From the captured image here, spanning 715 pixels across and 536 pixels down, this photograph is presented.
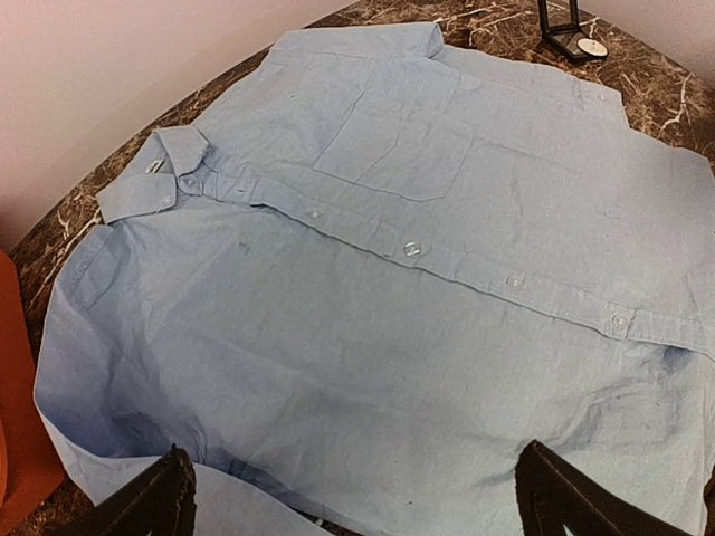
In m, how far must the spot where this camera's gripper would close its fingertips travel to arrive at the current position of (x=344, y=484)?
0.159

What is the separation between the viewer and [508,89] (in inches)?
14.06

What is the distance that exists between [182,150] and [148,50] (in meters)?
0.191

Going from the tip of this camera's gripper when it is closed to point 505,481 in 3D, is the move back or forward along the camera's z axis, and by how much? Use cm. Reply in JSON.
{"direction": "forward", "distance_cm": 10.6}

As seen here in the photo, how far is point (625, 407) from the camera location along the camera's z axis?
0.664 ft

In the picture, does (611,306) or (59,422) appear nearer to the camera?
(59,422)

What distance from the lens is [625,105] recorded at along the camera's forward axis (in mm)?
339

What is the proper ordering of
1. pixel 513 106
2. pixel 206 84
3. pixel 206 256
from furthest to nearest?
pixel 206 84
pixel 513 106
pixel 206 256

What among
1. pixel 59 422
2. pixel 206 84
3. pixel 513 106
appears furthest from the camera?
pixel 206 84

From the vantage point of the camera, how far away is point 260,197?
340 millimetres

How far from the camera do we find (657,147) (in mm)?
301

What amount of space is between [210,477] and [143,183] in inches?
11.26

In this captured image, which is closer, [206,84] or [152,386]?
[152,386]

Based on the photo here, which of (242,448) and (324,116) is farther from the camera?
(324,116)

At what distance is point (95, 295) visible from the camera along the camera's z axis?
11.43 inches

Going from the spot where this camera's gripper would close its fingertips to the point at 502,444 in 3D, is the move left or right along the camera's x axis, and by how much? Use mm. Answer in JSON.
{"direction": "right", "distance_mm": 97}

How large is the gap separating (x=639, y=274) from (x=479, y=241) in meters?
0.143

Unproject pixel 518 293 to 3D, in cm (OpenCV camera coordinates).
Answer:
(12.7, 1.8, 26.6)

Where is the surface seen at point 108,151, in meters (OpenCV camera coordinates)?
(-0.346, -0.170, 0.464)

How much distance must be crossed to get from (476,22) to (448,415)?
1.662 ft

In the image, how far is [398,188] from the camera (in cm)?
32.6

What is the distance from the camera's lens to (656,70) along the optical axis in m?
0.362

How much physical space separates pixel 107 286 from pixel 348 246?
0.225m

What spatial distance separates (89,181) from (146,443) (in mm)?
364

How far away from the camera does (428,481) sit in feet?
0.694

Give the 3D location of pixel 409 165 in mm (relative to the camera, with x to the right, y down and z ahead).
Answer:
(56, -93, 335)

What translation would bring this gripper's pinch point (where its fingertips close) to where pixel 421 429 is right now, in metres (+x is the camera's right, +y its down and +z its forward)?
(0.046, 0.051, 0.140)
